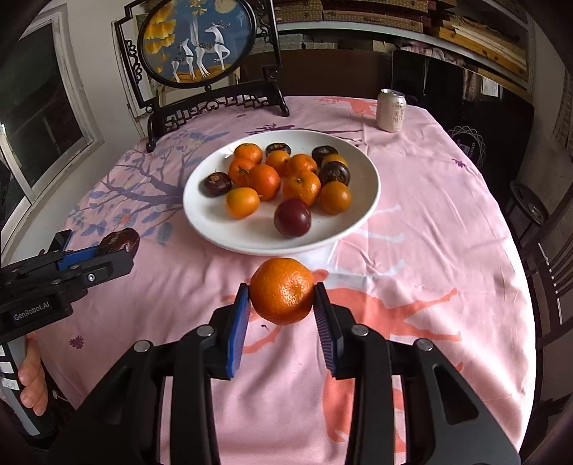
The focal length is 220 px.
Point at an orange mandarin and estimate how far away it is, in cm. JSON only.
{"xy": [282, 290], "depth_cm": 11.3}
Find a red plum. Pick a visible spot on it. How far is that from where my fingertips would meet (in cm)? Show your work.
Where the fingertips would meet: pixel (285, 294), depth ≈ 12.9 cm
Red plum: pixel (293, 218), depth ≈ 21.4 cm
Ahead = object depth - fingertip depth = 21.4 - 12.9 = 8.5 cm
Right of the fingertips ≈ 0.8 cm
Down from the fingertips ≈ -5.1 cm
Distance = sqrt(ahead^2 + right^2 + down^2) = sqrt(8.5^2 + 0.8^2 + (-5.1)^2) = 9.9 cm
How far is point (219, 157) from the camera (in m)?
0.332
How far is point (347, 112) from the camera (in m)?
0.492
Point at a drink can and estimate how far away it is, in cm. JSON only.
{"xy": [391, 110], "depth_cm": 37.0}
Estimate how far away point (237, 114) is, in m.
0.542
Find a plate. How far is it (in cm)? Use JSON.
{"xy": [208, 222], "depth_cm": 25.4}
